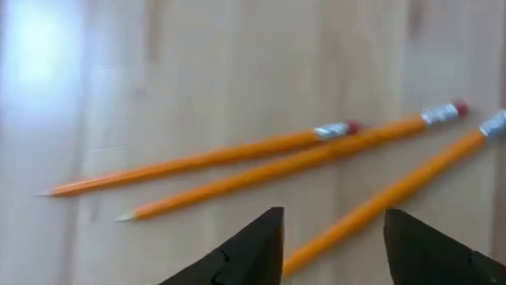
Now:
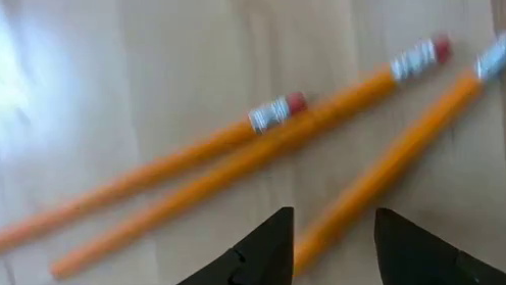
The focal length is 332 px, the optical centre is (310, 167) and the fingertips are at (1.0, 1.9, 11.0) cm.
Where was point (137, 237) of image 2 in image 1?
[203, 201]
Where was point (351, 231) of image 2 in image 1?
[371, 226]
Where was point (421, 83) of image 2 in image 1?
[441, 132]
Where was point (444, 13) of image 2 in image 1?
[465, 86]
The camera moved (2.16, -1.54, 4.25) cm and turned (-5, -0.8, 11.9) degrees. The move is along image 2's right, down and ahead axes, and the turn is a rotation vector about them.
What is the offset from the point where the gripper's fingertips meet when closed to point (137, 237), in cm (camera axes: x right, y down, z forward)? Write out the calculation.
Same point in image 1: (203, 201)
Lens distortion: small
Without the rotation = (203, 201) rotated by (5, 0.8, -11.9) degrees = (215, 193)
Disparity in x = 215 - 137 = 78 px
Pixels from centre = 215 - 310 = -95 px
Depth = (focal length × move right - pixels from centre × move ahead) / disparity = (332 × 2.16 - (-95) × 4.25) / 78 = (717.12 - (-403.75)) / 78 = 1120.87 / 78 = 14.4 cm
Right of the camera = (x - centre x) × depth / focal length = (137 - 310) × 14.4 / 332 = -7.5 cm
Down from the camera = (y - centre y) × depth / focal length = (237 - 167) × 14.4 / 332 = 3.0 cm
Offset = (right, down, depth) - fingertips = (-7.5, 3.0, 14.4) - (1.0, 1.9, 11.0) = (-8.5, 1.1, 3.4) cm
Is that point where the fingertips would close? no
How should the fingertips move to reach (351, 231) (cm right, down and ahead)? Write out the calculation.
Same point in image 1: (371, 226)
Lens distortion: small
Without the rotation = (371, 226) rotated by (5, 0.8, -11.9) degrees = (383, 183)
Disparity in y = 183 - 231 = -48 px
Pixels from centre = 183 - 167 = 16 px
Depth = (focal length × move down - pixels from centre × move ahead) / disparity = (332 × (-1.54) - 16 × 4.25) / (-48) = (-511.28 - 68) / (-48) = -579.28 / (-48) = 12.1 cm
Right of the camera = (x - centre x) × depth / focal length = (351 - 310) × 12.1 / 332 = 1.5 cm
Down from the camera = (y - centre y) × depth / focal length = (231 - 167) × 12.1 / 332 = 2.3 cm
Offset = (right, down, depth) - fingertips = (1.5, 2.3, 12.1) - (1.0, 1.9, 11.0) = (0.5, 0.4, 1.1) cm
Is that point where the fingertips would close? maybe
